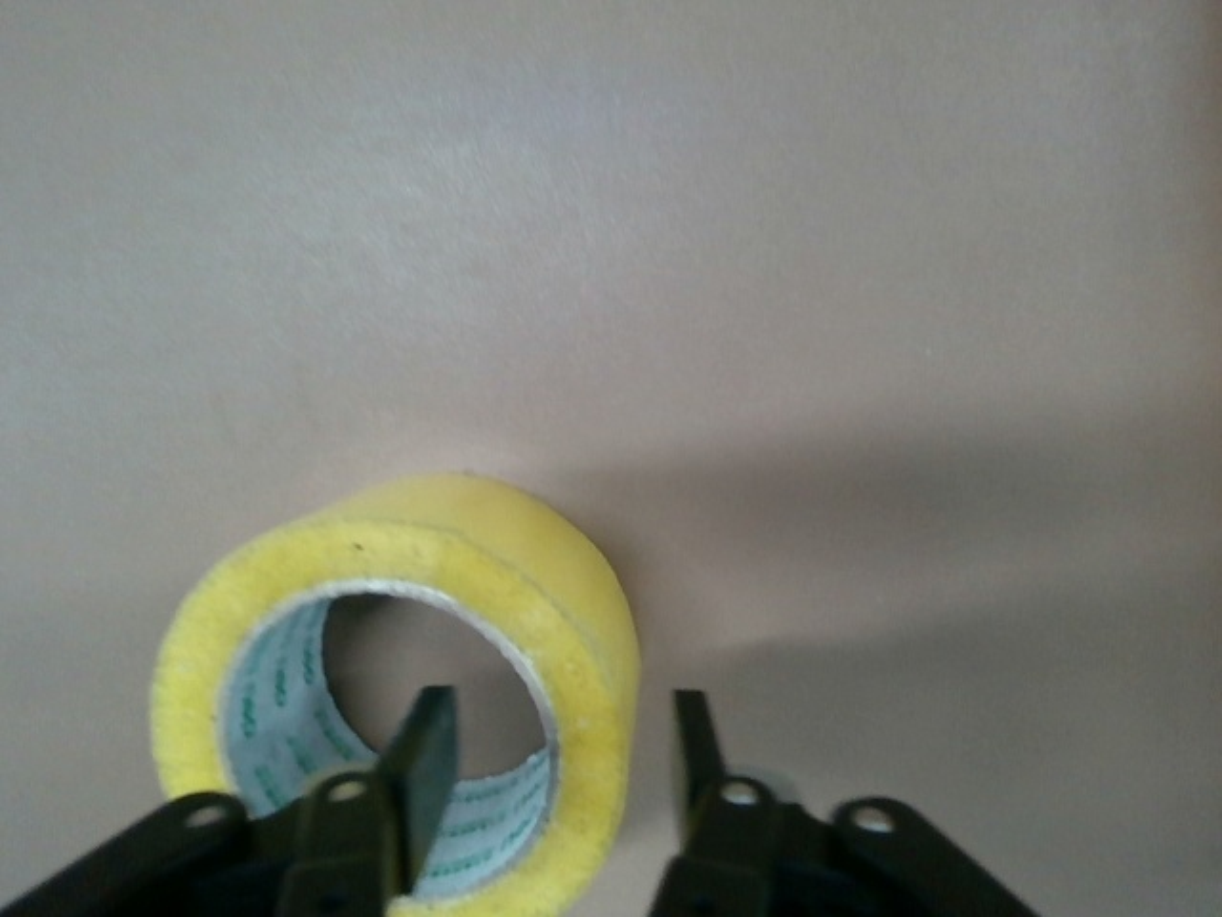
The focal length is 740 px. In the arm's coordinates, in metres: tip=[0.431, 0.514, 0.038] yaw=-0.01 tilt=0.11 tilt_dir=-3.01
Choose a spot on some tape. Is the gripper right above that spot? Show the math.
Tape: pixel (573, 574)
Going straight down, the gripper lands at: (567, 730)
Offset right in the image ≈ 0.000 m
Offset up in the image ≈ 0.031 m
Image right, in the arm's axes = (cos(yaw), sin(yaw)) = (cos(-0.01), sin(-0.01)) = (1.000, -0.010)
Image up, in the arm's axes = (-sin(yaw), cos(yaw)) = (0.010, 1.000)
Move = offset right × image right + offset up × image up = 0.000 × (1.000, -0.010) + 0.031 × (0.010, 1.000) = (0.000, 0.031) m
Goal = tip + move = (0.431, 0.514) + (0.000, 0.031) = (0.431, 0.545) m
Length of the move = √(0.000² + 0.031²) = 0.031 m
Lined up (within 0.02 m)? 0.031 ≥ 0.02, so no
